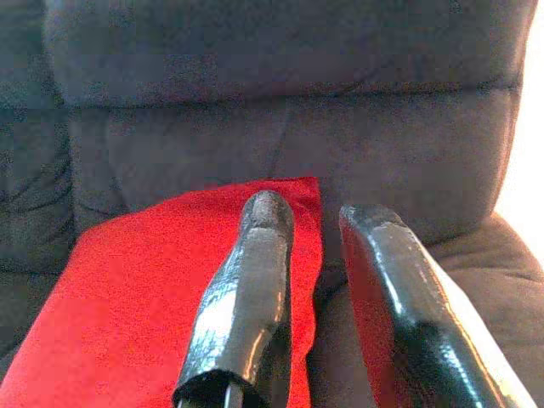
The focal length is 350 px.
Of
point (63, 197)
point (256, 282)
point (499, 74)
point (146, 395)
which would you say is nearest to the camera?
point (256, 282)

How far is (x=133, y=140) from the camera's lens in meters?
0.502

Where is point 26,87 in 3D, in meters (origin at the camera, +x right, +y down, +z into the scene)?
(-0.393, -0.179, 0.549)

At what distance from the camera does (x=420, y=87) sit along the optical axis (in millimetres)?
377

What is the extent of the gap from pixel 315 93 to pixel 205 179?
182mm

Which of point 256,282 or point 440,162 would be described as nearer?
point 256,282

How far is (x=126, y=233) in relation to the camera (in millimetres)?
451

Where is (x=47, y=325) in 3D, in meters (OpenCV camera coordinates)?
(-0.241, 0.135, 0.367)

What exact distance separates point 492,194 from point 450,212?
0.055 metres

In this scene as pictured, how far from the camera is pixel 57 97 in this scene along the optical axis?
1.787ft

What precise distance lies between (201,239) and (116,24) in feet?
0.976

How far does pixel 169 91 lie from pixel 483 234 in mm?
441

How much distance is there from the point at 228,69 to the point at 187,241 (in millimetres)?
214

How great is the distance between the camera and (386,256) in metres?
0.065

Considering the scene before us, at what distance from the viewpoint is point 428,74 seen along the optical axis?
0.368 meters

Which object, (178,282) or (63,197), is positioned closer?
(178,282)

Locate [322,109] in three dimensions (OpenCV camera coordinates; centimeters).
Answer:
(6.0, -10.8, 41.1)

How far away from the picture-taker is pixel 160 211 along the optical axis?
18.05 inches

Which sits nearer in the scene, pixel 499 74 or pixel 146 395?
pixel 146 395

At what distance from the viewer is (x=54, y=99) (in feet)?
1.798

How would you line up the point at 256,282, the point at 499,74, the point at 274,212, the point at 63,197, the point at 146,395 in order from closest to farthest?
the point at 256,282 → the point at 274,212 → the point at 146,395 → the point at 499,74 → the point at 63,197

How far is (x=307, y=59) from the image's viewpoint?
0.387 metres

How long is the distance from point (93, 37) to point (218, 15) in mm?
192
